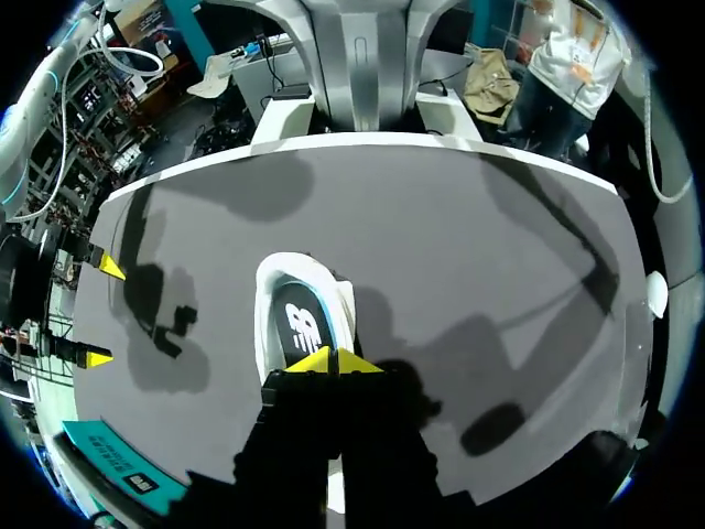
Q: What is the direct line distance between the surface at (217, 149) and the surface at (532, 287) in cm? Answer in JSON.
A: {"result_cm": 184.5}
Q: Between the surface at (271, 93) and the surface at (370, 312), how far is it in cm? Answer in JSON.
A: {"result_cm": 108.9}
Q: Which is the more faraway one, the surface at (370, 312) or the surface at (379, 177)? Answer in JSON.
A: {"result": "surface at (379, 177)"}
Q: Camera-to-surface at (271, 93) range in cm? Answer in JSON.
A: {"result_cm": 83.5}
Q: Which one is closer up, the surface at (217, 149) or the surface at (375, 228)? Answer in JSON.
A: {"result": "surface at (375, 228)"}
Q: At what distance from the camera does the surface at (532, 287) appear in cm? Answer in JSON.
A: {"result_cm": 25.0}
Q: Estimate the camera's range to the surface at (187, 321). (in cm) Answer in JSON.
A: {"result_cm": 28.1}
